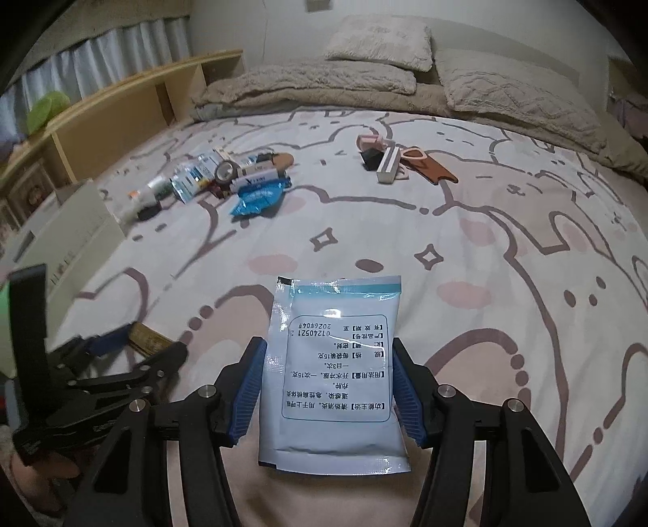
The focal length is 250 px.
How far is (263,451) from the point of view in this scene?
0.295 ft

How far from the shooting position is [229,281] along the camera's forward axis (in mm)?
220

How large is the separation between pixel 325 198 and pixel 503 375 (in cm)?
26.2

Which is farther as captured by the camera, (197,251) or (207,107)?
(207,107)

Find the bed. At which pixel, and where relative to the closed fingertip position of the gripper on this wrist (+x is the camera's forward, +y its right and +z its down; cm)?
(465, 283), offset (5.8, 11.5, -3.3)

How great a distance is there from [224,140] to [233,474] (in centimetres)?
69.2

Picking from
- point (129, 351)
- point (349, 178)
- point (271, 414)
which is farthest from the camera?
point (349, 178)

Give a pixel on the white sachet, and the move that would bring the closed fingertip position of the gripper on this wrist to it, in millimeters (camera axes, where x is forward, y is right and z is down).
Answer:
[333, 373], offset (-24, 2, 5)

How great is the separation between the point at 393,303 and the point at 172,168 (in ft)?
1.990

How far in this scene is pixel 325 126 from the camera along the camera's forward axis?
51.7 cm

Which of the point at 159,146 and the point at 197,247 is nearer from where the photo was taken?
the point at 197,247

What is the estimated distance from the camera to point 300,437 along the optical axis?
0.302ft

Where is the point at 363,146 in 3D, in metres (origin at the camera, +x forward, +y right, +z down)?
(0.365, 0.060, -0.216)

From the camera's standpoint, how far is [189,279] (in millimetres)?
229

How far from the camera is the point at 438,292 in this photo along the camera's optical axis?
185 millimetres

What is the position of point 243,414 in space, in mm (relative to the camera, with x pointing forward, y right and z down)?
(77, -30, 48)

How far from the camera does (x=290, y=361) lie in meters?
0.110

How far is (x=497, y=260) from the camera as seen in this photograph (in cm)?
20.0

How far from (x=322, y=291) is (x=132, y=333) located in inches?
7.56
